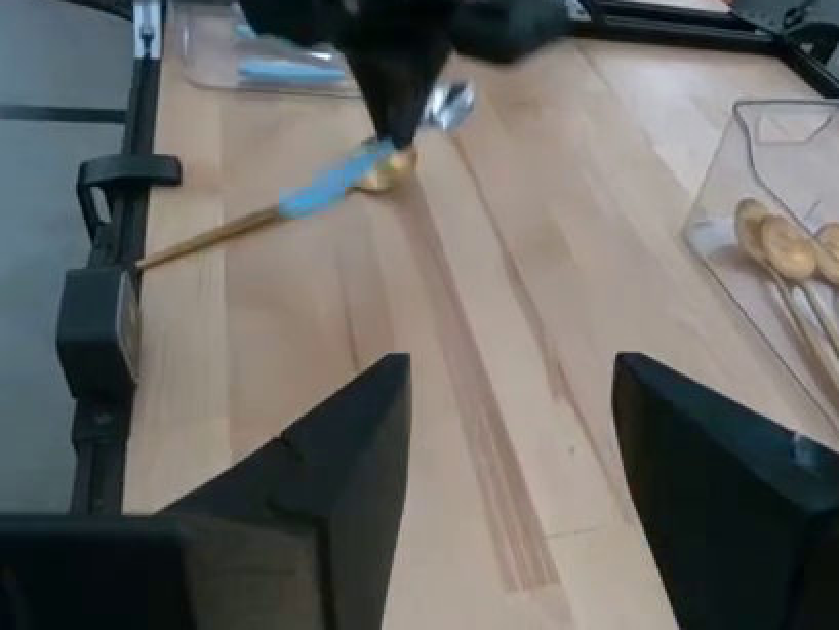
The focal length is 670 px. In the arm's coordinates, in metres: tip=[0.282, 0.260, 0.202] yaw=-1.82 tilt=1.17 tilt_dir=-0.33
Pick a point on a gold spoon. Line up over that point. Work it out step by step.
Gold spoon: at (394, 169)
Spot straight below the gripper: below the picture
Offset right in the picture ≈ -0.014 m
Offset up in the picture ≈ 0.313 m
Picture right, in the arm's axes = (cos(yaw), sin(yaw)) = (cos(-1.82), sin(-1.82)) = (-0.247, -0.969)
Picture up, in the arm's axes = (-sin(yaw), cos(yaw)) = (0.969, -0.247)
Move = offset right × picture right + offset up × picture up = -0.014 × (-0.247, -0.969) + 0.313 × (0.969, -0.247) = (0.307, -0.064) m
Target = tip + move = (0.282, 0.260) + (0.307, -0.064) = (0.589, 0.196) m
Distance to move = √(0.307² + (-0.064)²) = 0.314 m
Lined up before the move (within 0.02 m)? 0.314 ≥ 0.02, so no
